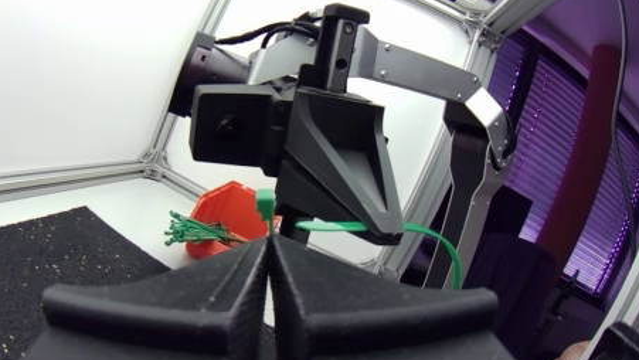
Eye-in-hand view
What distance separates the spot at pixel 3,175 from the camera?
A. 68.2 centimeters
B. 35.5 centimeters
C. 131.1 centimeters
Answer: B. 35.5 centimeters
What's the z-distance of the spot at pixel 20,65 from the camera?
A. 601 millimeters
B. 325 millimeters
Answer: B. 325 millimeters
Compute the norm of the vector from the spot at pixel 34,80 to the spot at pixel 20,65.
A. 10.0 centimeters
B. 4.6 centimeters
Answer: B. 4.6 centimeters
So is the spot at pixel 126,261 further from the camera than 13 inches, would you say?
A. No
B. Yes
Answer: B. Yes
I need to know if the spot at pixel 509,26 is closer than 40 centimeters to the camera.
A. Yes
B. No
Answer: B. No
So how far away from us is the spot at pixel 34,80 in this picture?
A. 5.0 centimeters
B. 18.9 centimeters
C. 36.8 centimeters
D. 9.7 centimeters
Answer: C. 36.8 centimeters
